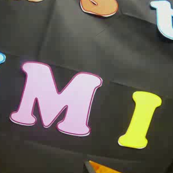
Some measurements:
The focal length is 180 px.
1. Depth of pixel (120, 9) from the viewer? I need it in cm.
approx. 87.0 cm
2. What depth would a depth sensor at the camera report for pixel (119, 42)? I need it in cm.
approx. 85.5 cm
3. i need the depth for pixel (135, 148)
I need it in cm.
approx. 83.9 cm
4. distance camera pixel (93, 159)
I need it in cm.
approx. 80.1 cm
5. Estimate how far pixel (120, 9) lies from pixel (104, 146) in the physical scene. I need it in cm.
approx. 77.4 cm
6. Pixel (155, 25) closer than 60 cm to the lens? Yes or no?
no
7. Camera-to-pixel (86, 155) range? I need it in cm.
approx. 79.7 cm
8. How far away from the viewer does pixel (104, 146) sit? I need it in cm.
approx. 81.4 cm
